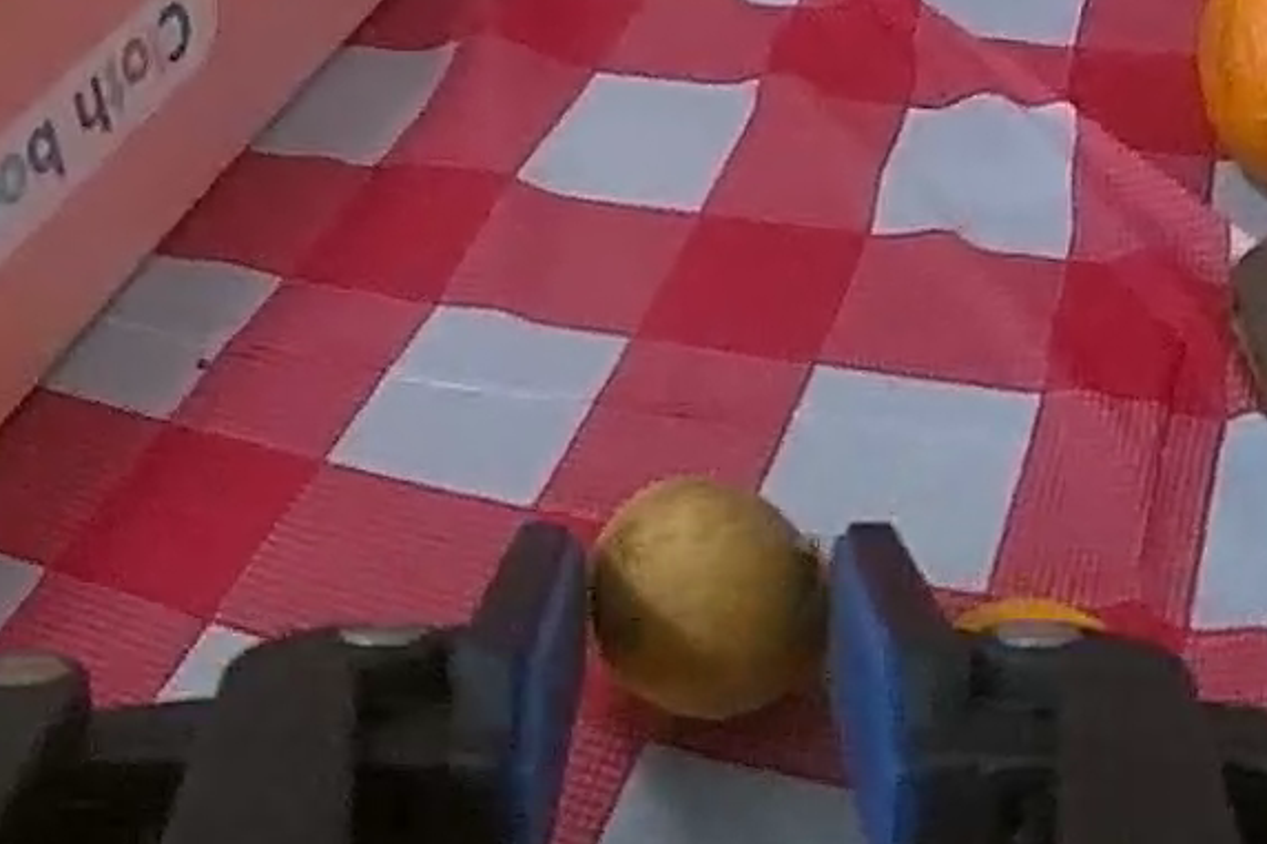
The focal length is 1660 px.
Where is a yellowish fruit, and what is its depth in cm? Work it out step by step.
Location: (705, 592)
Opposite edges: (711, 479), (711, 725)
Span in pixels = 725 − 479 = 246 px
Physical span ≈ 2.2 cm
Distance = focal length × physical span ÷ span in pixels = 1660 × 2.2 ÷ 246 = 14.8 cm
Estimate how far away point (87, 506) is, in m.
0.201
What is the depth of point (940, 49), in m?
0.271
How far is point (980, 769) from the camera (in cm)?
9.2
